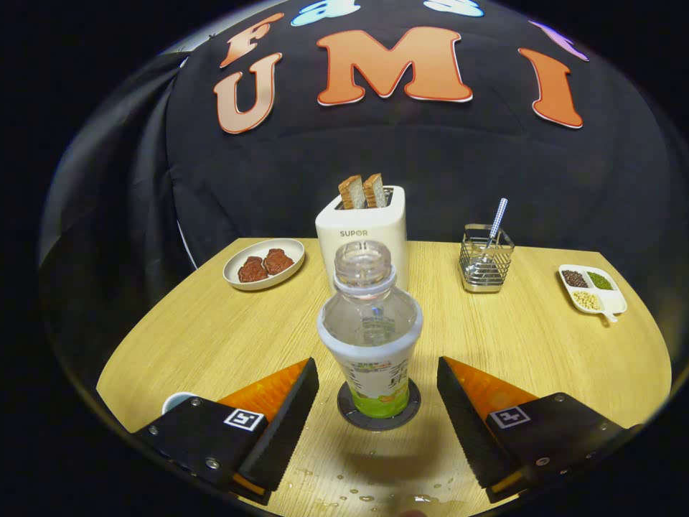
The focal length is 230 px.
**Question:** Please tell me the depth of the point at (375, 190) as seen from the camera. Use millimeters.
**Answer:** About 350 millimeters.

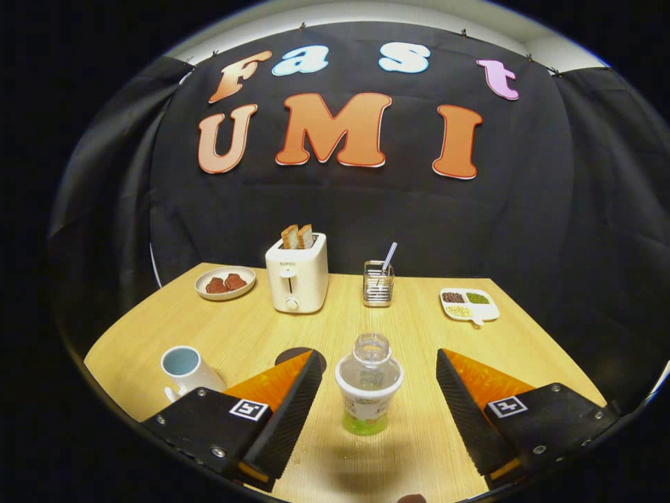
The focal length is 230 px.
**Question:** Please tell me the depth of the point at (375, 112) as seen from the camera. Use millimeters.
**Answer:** About 583 millimeters.

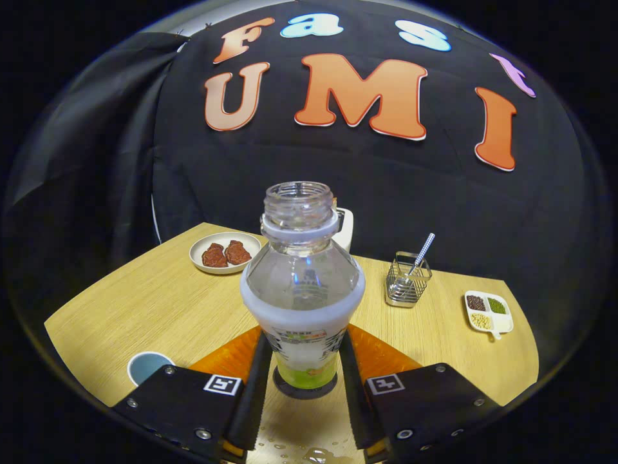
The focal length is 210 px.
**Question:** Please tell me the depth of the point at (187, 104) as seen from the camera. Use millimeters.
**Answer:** About 614 millimeters.

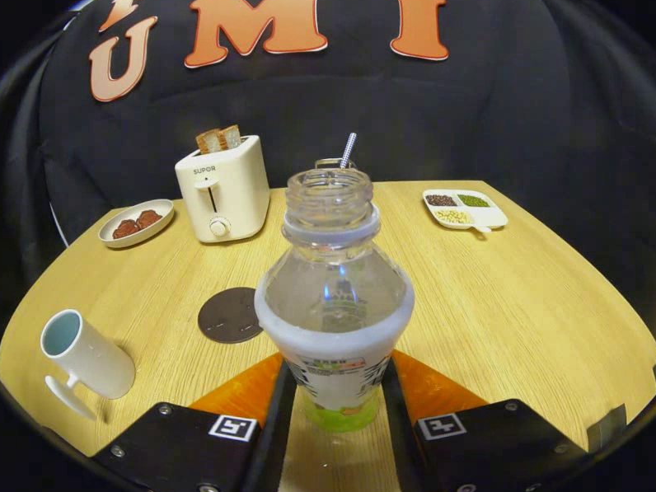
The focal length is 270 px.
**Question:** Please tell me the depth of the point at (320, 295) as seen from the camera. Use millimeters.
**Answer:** About 85 millimeters.

